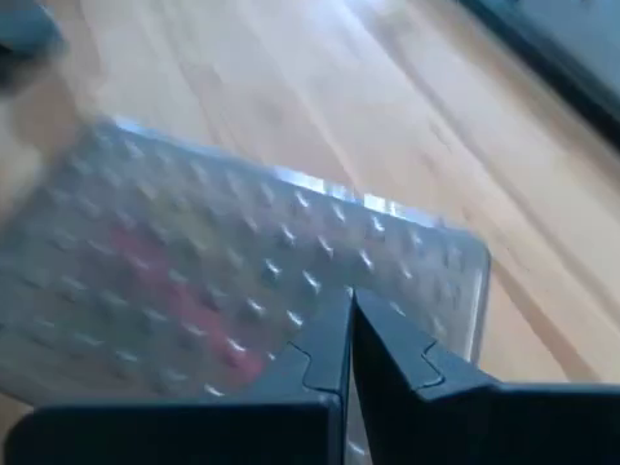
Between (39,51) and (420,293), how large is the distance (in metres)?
0.185

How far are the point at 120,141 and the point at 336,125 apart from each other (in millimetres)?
155

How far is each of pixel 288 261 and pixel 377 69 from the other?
0.231 meters

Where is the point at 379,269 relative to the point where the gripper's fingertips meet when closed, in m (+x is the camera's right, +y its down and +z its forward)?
(0.019, -0.004, 0.065)

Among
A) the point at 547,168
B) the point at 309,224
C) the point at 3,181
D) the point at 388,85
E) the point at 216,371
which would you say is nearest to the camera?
the point at 216,371

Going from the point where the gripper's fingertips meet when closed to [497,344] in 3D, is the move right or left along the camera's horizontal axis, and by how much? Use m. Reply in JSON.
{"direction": "right", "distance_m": 0.093}

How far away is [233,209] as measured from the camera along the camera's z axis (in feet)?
0.608

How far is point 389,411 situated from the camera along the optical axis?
69 mm

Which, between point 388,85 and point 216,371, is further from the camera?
point 388,85

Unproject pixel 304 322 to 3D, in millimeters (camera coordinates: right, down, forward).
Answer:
(-2, 34, 160)

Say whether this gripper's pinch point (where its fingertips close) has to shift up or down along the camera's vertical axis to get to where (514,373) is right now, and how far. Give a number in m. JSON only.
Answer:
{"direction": "down", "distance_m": 0.056}

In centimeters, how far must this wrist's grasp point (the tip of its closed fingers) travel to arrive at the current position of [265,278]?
6.6

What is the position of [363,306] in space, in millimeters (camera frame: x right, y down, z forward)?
(12, 16, 91)

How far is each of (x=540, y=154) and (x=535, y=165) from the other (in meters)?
0.013

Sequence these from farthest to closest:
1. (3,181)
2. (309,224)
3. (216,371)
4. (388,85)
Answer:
(388,85) > (3,181) > (309,224) > (216,371)

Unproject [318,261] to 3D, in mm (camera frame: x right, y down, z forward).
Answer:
(4, 12, 174)

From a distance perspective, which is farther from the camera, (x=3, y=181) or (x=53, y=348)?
(x=3, y=181)

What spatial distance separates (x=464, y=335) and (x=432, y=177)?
0.148 meters

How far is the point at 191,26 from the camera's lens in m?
0.354

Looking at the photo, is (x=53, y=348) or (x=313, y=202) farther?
(x=313, y=202)

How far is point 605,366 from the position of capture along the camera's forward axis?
8.87 inches

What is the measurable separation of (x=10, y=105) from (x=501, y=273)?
0.351 metres

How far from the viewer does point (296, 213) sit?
18.6 cm

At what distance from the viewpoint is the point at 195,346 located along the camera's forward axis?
0.154 meters

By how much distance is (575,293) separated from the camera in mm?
247

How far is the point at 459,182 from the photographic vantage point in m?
0.285

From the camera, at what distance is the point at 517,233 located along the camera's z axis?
26.7 cm
